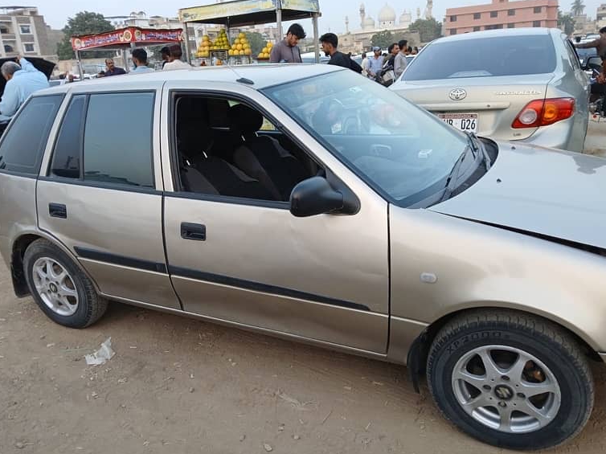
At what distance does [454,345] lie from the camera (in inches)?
87.7

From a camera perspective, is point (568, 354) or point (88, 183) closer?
point (568, 354)

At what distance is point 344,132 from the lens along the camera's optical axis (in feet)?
9.07

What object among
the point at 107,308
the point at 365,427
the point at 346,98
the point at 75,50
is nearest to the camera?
the point at 365,427

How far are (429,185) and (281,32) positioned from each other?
30.7 feet

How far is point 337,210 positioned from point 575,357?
1098 mm

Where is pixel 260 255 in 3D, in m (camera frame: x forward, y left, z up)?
(2.54, 0.20, -0.14)

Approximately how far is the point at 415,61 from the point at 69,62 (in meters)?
75.3

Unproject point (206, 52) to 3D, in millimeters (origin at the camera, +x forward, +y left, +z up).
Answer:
(12670, 2316, 4206)

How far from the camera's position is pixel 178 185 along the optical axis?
2793 millimetres

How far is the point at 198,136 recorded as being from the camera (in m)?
3.21

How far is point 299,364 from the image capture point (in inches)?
121

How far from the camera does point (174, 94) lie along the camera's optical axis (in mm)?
2850

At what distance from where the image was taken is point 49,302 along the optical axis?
12.1ft

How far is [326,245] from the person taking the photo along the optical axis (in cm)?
235

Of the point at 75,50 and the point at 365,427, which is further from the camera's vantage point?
the point at 75,50

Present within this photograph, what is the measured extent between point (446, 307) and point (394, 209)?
461mm

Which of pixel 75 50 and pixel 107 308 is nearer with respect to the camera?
pixel 107 308

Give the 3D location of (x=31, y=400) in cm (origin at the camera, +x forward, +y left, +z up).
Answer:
(293, 151, -96)

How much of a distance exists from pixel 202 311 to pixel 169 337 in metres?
0.67

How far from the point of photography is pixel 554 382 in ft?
6.89

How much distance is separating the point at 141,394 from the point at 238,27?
12253 millimetres

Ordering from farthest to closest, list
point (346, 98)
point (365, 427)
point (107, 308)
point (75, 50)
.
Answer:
1. point (75, 50)
2. point (107, 308)
3. point (346, 98)
4. point (365, 427)
